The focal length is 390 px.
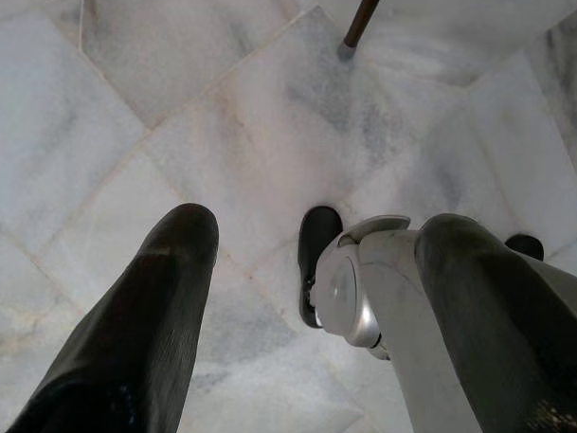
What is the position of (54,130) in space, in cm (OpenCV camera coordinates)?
(-37.7, -13.9, 61.5)

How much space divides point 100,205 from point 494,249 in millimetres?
648

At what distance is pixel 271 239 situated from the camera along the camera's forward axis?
631mm

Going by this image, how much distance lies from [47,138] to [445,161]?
0.649m

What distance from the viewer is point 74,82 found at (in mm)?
609

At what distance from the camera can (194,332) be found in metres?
0.082

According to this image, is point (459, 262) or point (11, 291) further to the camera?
point (11, 291)

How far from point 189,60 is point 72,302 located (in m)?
0.443

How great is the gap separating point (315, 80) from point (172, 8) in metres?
0.252

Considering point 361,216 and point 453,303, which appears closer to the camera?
point 453,303

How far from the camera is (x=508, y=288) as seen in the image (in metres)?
0.068

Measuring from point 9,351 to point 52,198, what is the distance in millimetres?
273

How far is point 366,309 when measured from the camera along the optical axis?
26.8 centimetres

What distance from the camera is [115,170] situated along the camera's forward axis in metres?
0.620

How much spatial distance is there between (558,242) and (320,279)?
49.4cm

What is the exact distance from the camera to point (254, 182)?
625 millimetres

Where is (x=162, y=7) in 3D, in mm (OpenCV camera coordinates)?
(-200, -332, 604)

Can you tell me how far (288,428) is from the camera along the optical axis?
657mm

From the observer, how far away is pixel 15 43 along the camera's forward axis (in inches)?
23.82

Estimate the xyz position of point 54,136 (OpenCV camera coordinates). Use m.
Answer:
(-0.378, -0.129, 0.616)

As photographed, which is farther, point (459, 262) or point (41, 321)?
point (41, 321)
